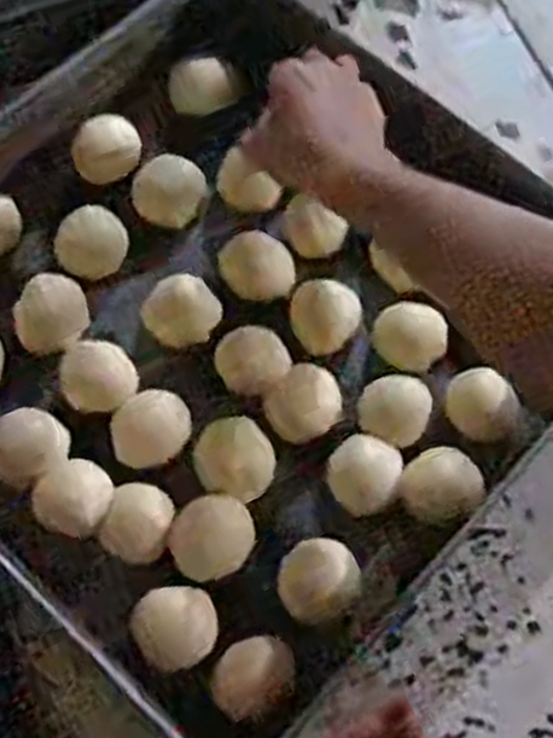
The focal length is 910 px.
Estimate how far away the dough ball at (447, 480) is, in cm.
56.5
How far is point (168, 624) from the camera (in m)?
0.51
